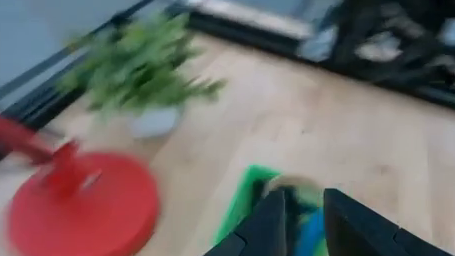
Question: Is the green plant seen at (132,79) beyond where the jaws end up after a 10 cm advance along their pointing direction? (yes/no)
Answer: yes

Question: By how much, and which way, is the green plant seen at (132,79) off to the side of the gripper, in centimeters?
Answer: 16.0 cm to the left

